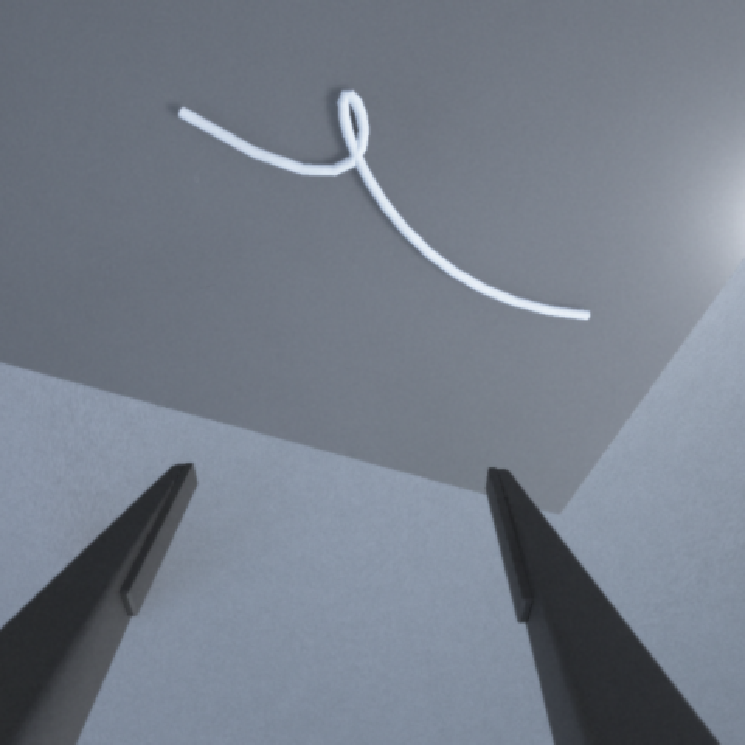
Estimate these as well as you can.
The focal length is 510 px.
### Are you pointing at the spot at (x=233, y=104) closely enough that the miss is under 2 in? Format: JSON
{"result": false}

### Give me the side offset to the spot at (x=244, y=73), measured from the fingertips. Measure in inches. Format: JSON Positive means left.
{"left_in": 2.9}

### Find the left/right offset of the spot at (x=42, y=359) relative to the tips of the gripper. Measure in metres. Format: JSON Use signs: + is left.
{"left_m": 0.267}

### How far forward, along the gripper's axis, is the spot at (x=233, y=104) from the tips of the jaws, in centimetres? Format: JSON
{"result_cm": 25.1}

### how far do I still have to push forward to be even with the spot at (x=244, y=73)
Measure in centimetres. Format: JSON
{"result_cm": 25.1}

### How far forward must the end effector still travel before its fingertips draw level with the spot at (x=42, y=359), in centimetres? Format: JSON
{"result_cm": 26.3}

